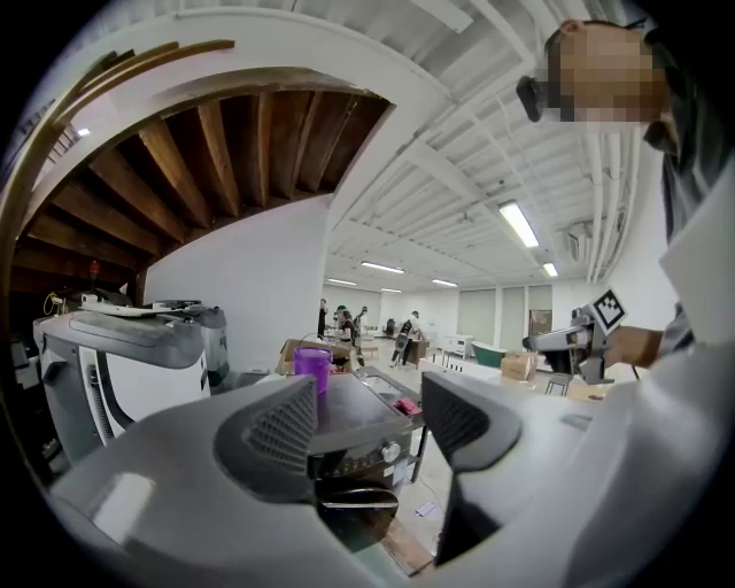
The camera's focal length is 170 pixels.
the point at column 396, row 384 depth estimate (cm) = 145
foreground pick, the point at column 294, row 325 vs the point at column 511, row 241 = point at column 294, row 325
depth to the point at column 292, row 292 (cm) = 161
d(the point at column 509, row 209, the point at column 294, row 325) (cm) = 233
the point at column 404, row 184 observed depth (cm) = 169
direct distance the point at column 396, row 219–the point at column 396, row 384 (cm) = 215
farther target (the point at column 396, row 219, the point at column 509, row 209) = point at column 396, row 219
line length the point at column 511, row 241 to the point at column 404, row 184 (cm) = 213
